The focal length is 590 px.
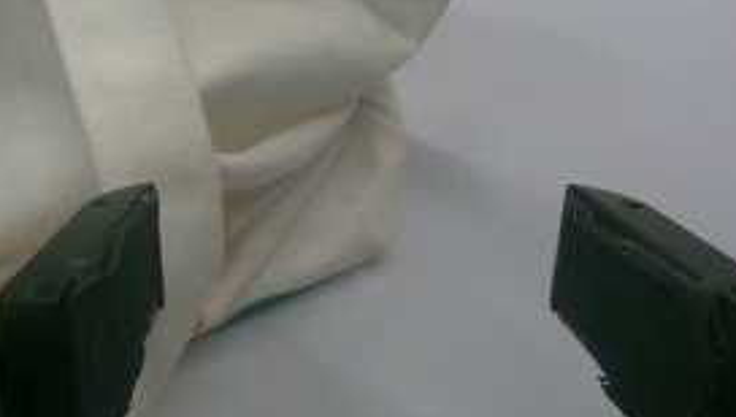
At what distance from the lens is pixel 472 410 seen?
0.564ft

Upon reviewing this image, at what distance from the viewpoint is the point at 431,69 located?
0.243m

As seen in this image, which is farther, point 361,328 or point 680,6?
point 680,6

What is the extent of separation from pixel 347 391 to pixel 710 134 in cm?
16.2

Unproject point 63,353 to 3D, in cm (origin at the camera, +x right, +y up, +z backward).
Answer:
(-3.4, -1.6, -6.3)

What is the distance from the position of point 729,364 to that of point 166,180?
0.083 metres

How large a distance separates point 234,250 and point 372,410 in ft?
0.198

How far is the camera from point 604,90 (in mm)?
238

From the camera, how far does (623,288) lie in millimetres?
86

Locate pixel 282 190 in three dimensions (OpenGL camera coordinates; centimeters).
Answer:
(-2.6, 0.5, -17.9)

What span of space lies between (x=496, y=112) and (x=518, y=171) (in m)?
0.029

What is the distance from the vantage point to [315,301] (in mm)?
187

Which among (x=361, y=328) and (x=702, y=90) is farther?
(x=702, y=90)

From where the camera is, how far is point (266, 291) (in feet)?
0.580

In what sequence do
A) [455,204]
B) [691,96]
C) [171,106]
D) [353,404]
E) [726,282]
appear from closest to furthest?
[726,282] → [171,106] → [353,404] → [455,204] → [691,96]

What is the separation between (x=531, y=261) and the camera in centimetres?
19.7

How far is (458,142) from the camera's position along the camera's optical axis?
223 mm

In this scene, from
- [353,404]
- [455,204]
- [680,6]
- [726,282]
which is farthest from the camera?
[680,6]

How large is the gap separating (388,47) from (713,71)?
153mm

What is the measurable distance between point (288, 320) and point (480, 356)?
0.192ft

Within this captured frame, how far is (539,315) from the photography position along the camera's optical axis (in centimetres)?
18.8

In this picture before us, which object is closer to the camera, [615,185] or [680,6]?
[615,185]

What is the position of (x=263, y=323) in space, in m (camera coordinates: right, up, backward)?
(-0.033, -0.036, -0.182)
